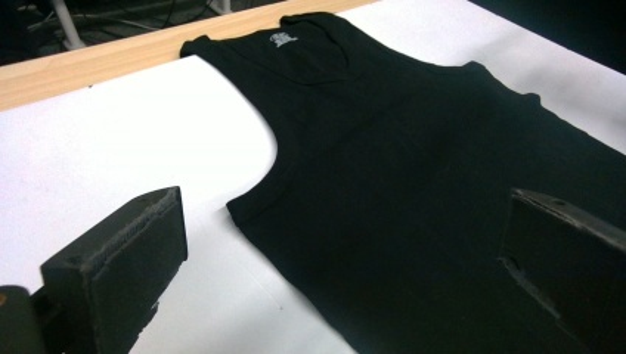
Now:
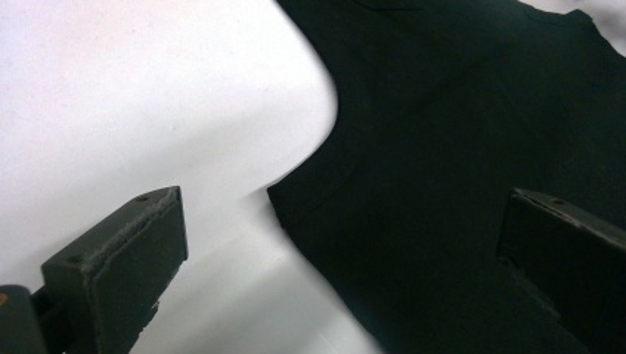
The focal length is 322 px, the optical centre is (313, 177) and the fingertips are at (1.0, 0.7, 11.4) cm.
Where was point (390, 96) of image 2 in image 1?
[314, 141]
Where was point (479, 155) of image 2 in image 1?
[377, 173]
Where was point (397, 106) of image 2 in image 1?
[319, 147]
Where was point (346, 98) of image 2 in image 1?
[282, 145]
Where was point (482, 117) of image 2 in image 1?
[382, 147]
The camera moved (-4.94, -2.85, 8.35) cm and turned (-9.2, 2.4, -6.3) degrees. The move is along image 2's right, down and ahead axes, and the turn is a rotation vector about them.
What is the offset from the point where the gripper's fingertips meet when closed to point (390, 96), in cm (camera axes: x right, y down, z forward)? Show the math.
Same point in image 1: (314, 141)
Lens distortion: small
Without the rotation = (314, 141) rotated by (9.2, -2.4, 6.3) degrees = (307, 87)
Disparity in x = 307 − 390 = -83 px
Pixels from centre = 307 − 313 = -6 px
Depth = (focal length × move right − pixels from centre × move ahead) / disparity = (322 × (-4.94) − (-6) × 8.35) / (-83) = (-1590.68 − (-50.1)) / (-83) = -1540.58 / (-83) = 18.6 cm
Right of the camera = (x − centre x) × depth / focal length = (390 − 313) × 18.6 / 322 = 4.4 cm
Down from the camera = (y − centre y) × depth / focal length = (96 − 177) × 18.6 / 322 = -4.7 cm
From the fingertips = (right, down, depth) − fingertips = (4.4, -4.7, 18.6) − (1.0, 0.7, 11.4) = (3.4, -5.4, 7.2) cm
Between the fingers? no
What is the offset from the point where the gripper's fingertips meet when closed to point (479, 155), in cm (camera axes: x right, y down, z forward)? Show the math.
Same point in image 1: (377, 173)
Lens distortion: small
Without the rotation = (377, 173) rotated by (9.2, -2.4, 6.3) degrees = (367, 127)
Disparity in x = 367 − 479 = -112 px
Pixels from centre = 367 − 313 = 54 px
Depth = (focal length × move right − pixels from centre × move ahead) / disparity = (322 × (-4.94) − 54 × 8.35) / (-112) = (-1590.68 − 450.9) / (-112) = -2041.58 / (-112) = 18.2 cm
Right of the camera = (x − centre x) × depth / focal length = (479 − 313) × 18.2 / 322 = 9.4 cm
Down from the camera = (y − centre y) × depth / focal length = (155 − 177) × 18.2 / 322 = -1.2 cm
From the fingertips = (right, down, depth) − fingertips = (9.4, -1.2, 18.2) − (1.0, 0.7, 11.4) = (8.4, -1.9, 6.8) cm
Between the fingers? no
